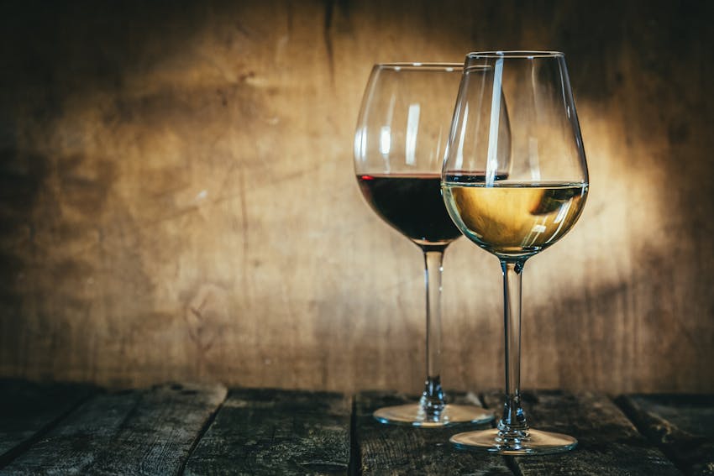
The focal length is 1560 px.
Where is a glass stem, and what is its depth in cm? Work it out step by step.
Position in the image: (513, 352)
Endpoints: (511, 261), (513, 437)
Apparent span = sqrt((513 - 511)^2 + (437 - 261)^2) = 176 px
Physical span ≈ 9.8 cm
Depth = focal length * physical span / apparent span = 1560 * 9.8 / 176 = 86.9 cm
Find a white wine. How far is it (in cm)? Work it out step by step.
Position in the image: (514, 214)
Endpoints: (448, 212), (580, 214)
Apparent span = sqrt((580 - 448)^2 + (214 - 212)^2) = 132 px
Physical span ≈ 7.1 cm
Depth = focal length * physical span / apparent span = 1560 * 7.1 / 132 = 83.9 cm
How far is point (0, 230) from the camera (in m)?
1.047
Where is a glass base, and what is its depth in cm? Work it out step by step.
Position in the image: (435, 421)
Endpoints: (373, 415), (492, 415)
Apparent span = 492 - 373 = 119 px
Physical span ≈ 7.2 cm
Depth = focal length * physical span / apparent span = 1560 * 7.2 / 119 = 94.4 cm
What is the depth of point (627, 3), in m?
1.027
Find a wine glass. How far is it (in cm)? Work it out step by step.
Position in the image: (516, 199)
Endpoints: (512, 454), (516, 51)
Apparent span = sqrt((516 - 512)^2 + (454 - 51)^2) = 403 px
Physical span ≈ 22.0 cm
Depth = focal length * physical span / apparent span = 1560 * 22.0 / 403 = 85.2 cm
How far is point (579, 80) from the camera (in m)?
1.029
